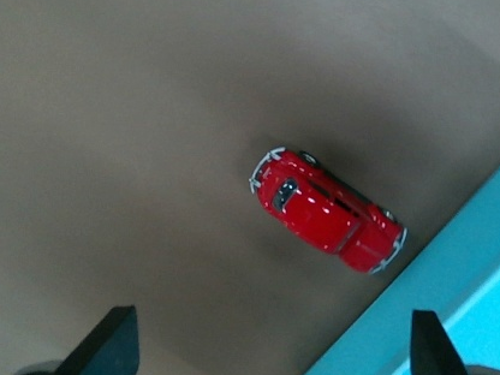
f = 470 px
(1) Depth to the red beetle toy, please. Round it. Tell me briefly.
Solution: 12 inches or so.
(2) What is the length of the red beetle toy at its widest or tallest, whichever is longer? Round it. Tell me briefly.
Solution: 4 inches end to end.
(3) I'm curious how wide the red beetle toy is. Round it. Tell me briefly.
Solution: I'd say 2 inches.
